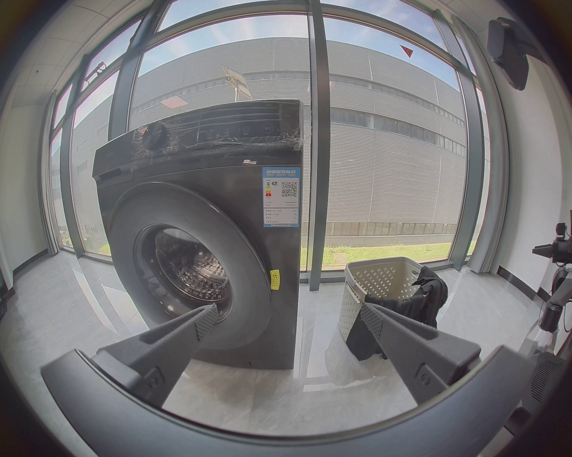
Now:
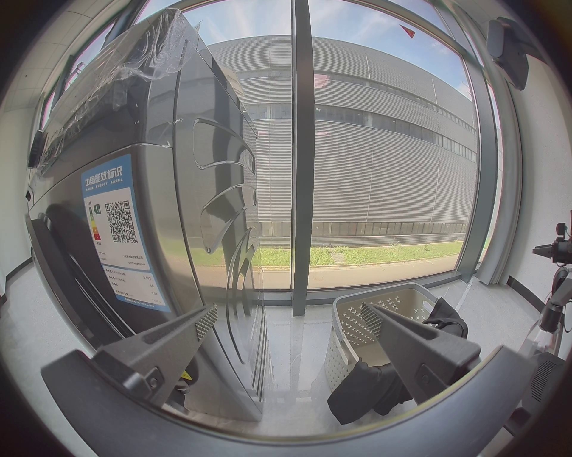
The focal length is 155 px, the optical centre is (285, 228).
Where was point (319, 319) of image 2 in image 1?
[331, 293]
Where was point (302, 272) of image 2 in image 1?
[317, 256]
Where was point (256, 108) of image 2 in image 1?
hidden
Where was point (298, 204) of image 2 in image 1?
[316, 202]
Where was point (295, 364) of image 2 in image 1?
[316, 325]
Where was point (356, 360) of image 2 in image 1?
[365, 294]
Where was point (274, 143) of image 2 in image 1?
hidden
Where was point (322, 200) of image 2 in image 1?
[331, 199]
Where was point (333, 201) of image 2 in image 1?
[339, 200]
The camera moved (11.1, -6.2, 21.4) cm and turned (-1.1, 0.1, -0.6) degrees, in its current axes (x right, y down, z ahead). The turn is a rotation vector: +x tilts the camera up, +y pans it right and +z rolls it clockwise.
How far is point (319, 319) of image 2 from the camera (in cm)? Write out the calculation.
Match in image 1: (331, 293)
Lens distortion: too large to triangulate
Depth by eye ≈ 70.2 cm
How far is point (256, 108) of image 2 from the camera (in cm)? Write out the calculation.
Match in image 1: hidden, so can't triangulate
Depth by eye ≈ 57.5 cm
